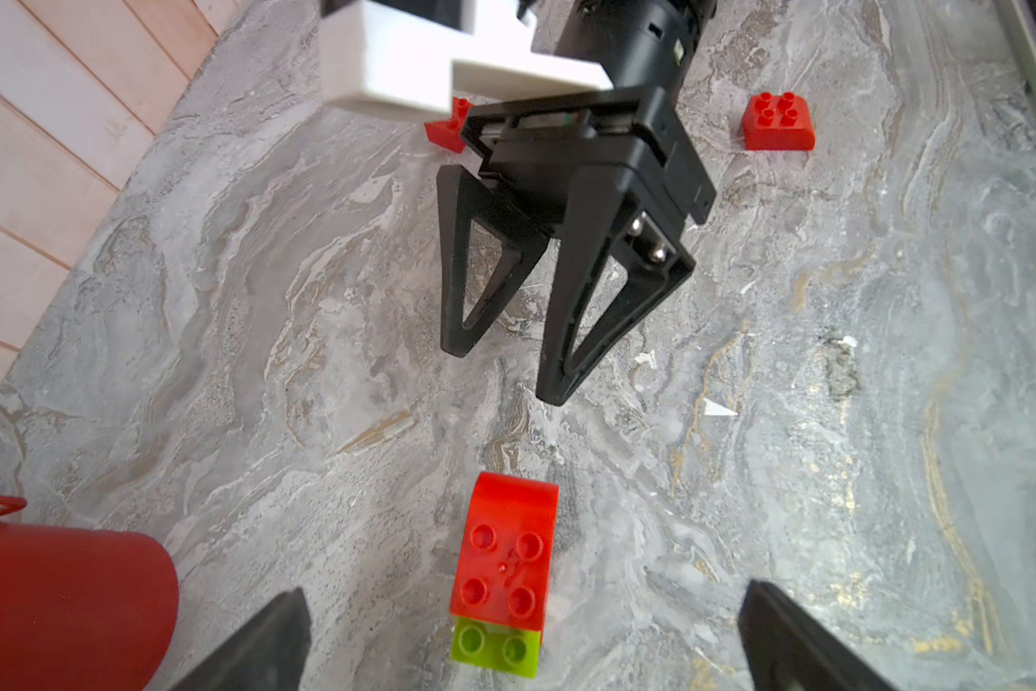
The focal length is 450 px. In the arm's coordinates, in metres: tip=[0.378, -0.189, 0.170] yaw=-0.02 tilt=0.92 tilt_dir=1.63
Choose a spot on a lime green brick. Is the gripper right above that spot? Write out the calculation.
Lime green brick: pixel (490, 646)
Where the gripper would land: (546, 595)
Error right in the picture ≈ -0.022 m
Error up in the picture ≈ -0.015 m
Picture right, in the arm's axes = (cos(yaw), sin(yaw)) = (cos(-0.02), sin(-0.02)) = (1.000, -0.020)
Picture up, in the arm's axes = (-sin(yaw), cos(yaw)) = (0.020, 1.000)
Move = error right × picture right + error up × picture up = -0.022 × (1.000, -0.020) + (-0.015) × (0.020, 1.000) = (-0.022, -0.015) m
New position = tip + move = (0.378, -0.189) + (-0.022, -0.015) = (0.356, -0.204) m
Length of the move = √((-0.022)² + (-0.015)²) = 0.027 m
Lined up (within 0.02 m)? 0.027 ≥ 0.02, so no
